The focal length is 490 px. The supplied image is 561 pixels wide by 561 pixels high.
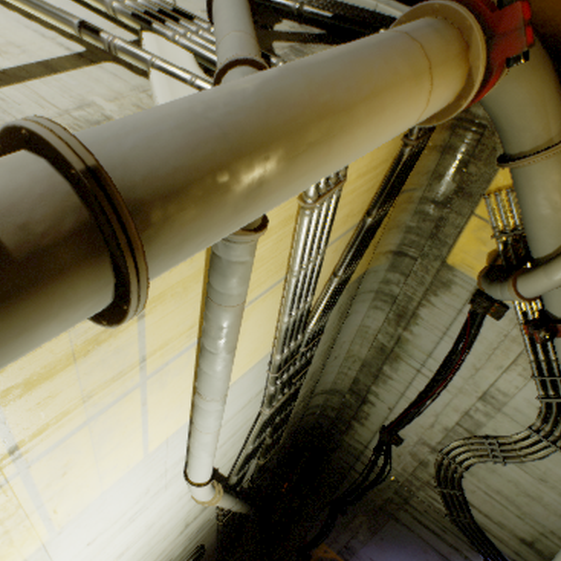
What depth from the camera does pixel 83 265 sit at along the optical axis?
1.31 m

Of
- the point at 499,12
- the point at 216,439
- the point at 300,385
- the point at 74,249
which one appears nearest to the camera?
the point at 74,249

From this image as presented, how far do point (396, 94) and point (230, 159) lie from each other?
45.1 inches

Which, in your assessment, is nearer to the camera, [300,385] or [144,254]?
[144,254]

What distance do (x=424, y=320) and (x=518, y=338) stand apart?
113cm

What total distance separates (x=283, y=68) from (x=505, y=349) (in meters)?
4.87

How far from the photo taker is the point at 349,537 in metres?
9.94

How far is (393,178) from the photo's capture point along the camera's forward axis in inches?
183

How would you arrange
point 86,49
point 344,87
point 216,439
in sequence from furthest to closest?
point 216,439, point 86,49, point 344,87

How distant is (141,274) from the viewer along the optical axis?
1396 millimetres

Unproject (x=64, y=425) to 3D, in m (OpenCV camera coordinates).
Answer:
(-1.22, 0.82, 2.61)

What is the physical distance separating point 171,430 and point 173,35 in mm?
2827

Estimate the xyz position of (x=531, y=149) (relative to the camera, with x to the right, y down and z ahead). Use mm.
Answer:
(1960, -989, 4194)

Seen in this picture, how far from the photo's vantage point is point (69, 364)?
2373mm

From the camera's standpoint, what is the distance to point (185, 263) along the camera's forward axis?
2775 millimetres

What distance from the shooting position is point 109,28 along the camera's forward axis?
12.0 feet

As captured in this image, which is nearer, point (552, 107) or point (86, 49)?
point (86, 49)

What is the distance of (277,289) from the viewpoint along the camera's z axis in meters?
4.11

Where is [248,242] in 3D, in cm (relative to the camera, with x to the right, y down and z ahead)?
(-18, -18, 264)

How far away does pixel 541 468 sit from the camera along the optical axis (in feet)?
20.5

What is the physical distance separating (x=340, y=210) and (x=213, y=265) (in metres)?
1.80

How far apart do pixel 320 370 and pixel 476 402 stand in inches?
86.2

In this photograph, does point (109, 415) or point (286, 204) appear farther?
point (286, 204)
